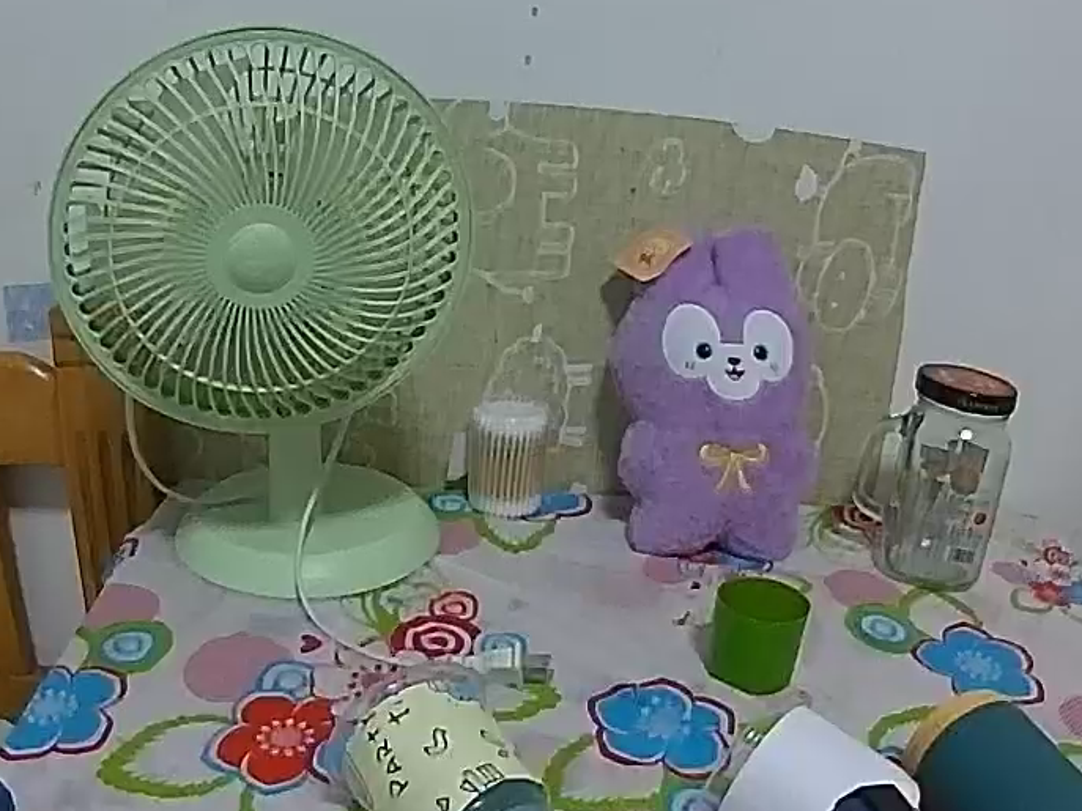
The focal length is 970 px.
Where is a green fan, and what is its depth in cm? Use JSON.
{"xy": [259, 207], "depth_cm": 44.5}
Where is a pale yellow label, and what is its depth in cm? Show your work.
Position in the image: (424, 753)
Endpoints: (369, 808), (489, 717)
Apparent size = sqrt((489 - 369)^2 + (808 - 717)^2) = 151 px
True size: about 5.8 cm
Distance = focal length * true size / apparent size = 970 * 5.8 / 151 = 37.3 cm
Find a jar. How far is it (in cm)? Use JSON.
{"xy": [941, 455], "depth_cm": 56.3}
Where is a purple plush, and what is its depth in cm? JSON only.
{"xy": [714, 356], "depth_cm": 60.5}
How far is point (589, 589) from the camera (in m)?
0.59
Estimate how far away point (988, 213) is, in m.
0.63
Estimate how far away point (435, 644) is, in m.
0.54
